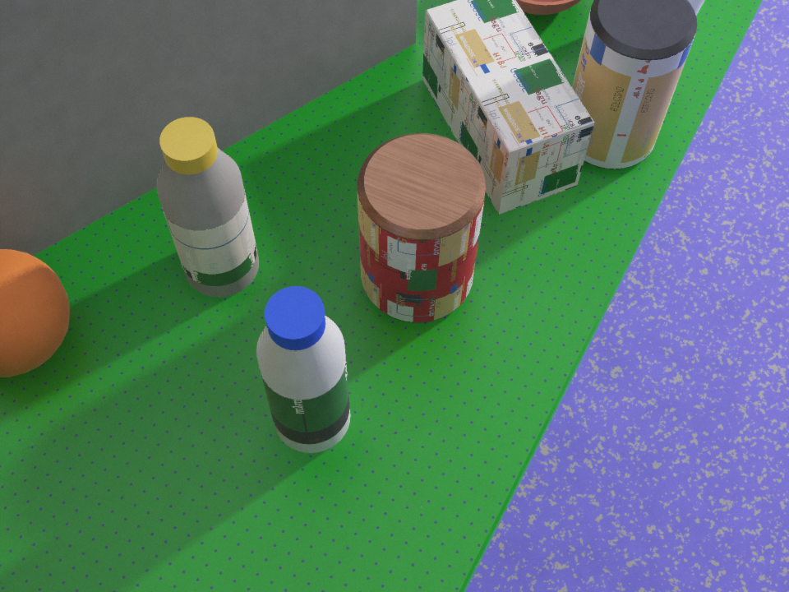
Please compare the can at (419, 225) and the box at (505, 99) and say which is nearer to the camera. The can.
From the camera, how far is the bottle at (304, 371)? 0.545 m.
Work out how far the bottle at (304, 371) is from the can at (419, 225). 0.107 m.
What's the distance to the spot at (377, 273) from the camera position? 0.640 m.
